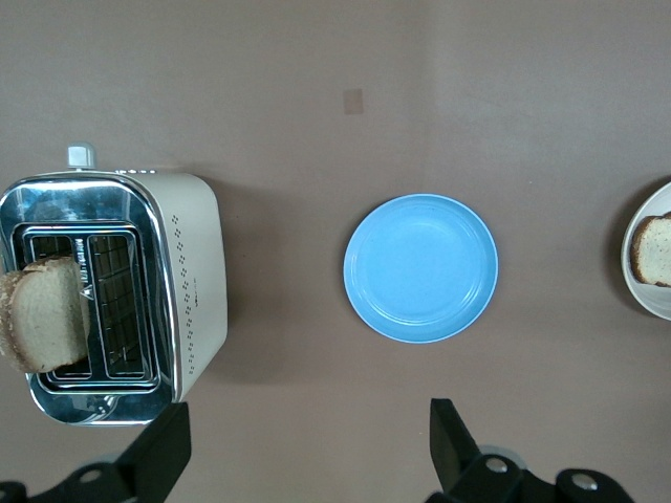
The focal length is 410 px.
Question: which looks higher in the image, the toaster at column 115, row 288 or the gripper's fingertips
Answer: the toaster at column 115, row 288

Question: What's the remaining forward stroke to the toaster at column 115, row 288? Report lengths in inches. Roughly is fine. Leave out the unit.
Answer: 9

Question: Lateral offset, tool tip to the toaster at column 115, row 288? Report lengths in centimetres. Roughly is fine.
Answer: 21 left

